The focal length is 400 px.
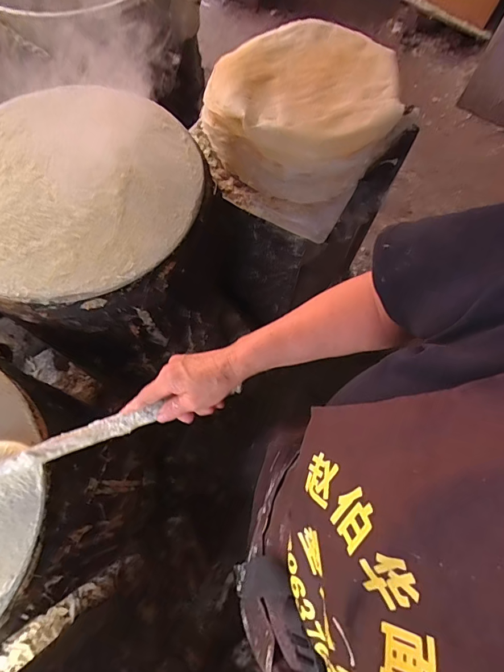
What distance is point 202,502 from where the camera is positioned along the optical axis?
4.086 ft

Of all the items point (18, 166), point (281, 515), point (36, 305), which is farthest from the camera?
point (18, 166)

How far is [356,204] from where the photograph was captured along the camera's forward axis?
1055mm

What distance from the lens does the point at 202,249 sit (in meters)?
1.018

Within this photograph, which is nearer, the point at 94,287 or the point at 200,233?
the point at 94,287

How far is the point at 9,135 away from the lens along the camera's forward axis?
22.29 inches

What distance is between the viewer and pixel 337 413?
29.2cm

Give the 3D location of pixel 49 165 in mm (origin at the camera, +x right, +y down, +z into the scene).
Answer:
(-279, -234, 547)

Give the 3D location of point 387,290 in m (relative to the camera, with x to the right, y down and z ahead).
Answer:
(0.117, -0.039, 0.344)

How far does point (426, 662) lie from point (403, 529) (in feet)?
0.215

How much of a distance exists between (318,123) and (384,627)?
723mm

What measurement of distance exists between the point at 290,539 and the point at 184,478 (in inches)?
39.93

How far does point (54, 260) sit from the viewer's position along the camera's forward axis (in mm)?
514

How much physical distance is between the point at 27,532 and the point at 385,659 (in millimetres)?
370

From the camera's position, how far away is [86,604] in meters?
0.894

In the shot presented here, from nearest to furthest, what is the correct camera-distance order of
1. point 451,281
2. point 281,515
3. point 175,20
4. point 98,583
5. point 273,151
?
point 451,281, point 281,515, point 273,151, point 98,583, point 175,20

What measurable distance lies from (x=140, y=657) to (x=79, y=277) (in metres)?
0.617

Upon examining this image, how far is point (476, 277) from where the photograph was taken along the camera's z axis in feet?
0.833

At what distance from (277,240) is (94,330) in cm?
44.0

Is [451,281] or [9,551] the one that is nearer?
[451,281]

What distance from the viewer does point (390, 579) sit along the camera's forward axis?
223mm

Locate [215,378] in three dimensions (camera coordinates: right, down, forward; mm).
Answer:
(-38, 44, 417)

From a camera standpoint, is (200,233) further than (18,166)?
Yes
